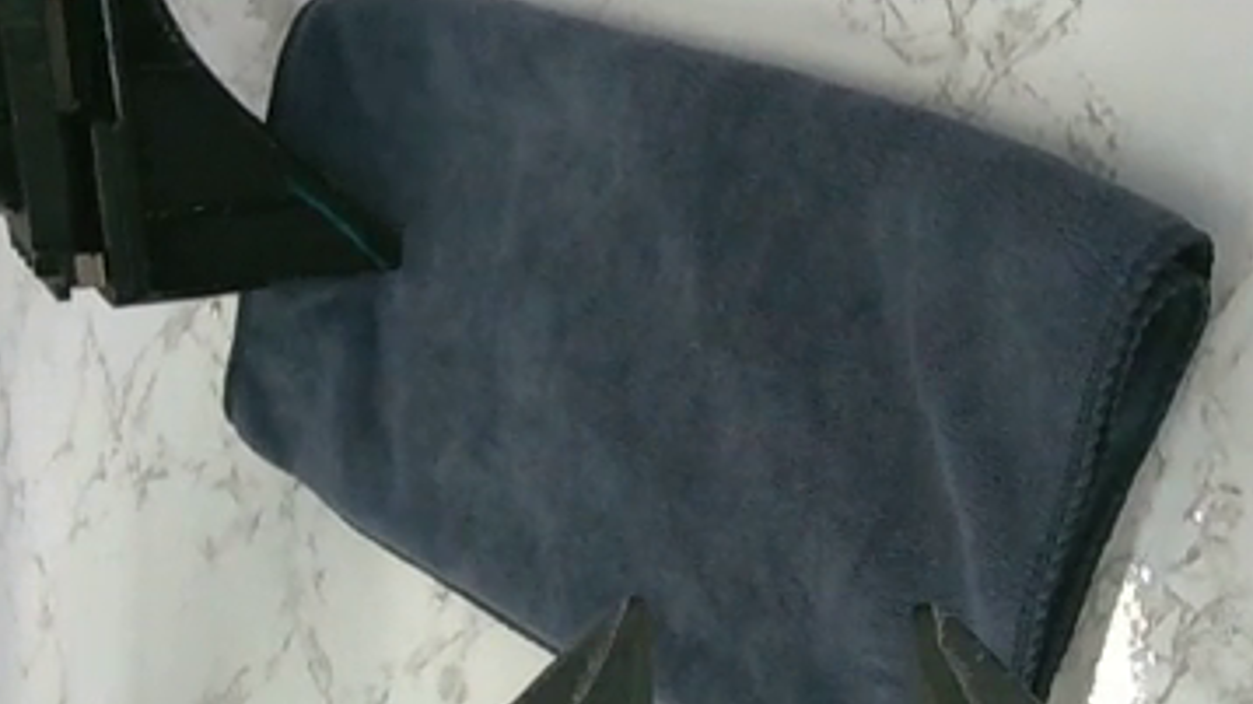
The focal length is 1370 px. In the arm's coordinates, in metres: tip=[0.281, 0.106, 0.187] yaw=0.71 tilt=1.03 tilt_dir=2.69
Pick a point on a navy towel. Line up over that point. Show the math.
Navy towel: at (771, 355)
Where the gripper would land: (1238, 572)
Error right in the picture ≈ -0.113 m
Error up in the picture ≈ 0.053 m
Picture right, in the arm's axes = (cos(yaw), sin(yaw)) = (cos(0.71), sin(0.71)) = (0.758, 0.652)
Picture up, in the arm's axes = (-sin(yaw), cos(yaw)) = (-0.652, 0.758)
Move = error right * picture right + error up * picture up = -0.113 * (0.758, 0.652) + 0.053 * (-0.652, 0.758) = (-0.120, -0.034) m
New position = tip + move = (0.281, 0.106) + (-0.120, -0.034) = (0.161, 0.072) m
Distance to move = sqrt((-0.120)^2 + (-0.034)^2) = 0.125 m
Lined up before the move (within 0.02 m)? 0.125 >= 0.02, so no
